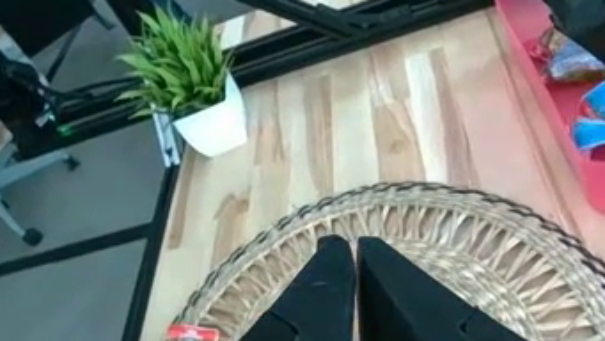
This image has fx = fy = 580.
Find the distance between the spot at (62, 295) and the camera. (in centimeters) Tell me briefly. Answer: I'd estimate 185 centimeters.
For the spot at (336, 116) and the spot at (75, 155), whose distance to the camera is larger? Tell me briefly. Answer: The spot at (75, 155), I'd say.
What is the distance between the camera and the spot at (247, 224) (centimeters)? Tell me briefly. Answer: Approximately 56 centimeters.
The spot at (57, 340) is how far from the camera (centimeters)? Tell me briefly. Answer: Approximately 172 centimeters.
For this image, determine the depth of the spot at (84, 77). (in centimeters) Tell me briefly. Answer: It's about 290 centimeters away.
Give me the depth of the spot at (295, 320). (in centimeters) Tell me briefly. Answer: The camera is 7 centimeters from the spot at (295, 320).
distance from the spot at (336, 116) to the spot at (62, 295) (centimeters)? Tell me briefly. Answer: Roughly 154 centimeters.
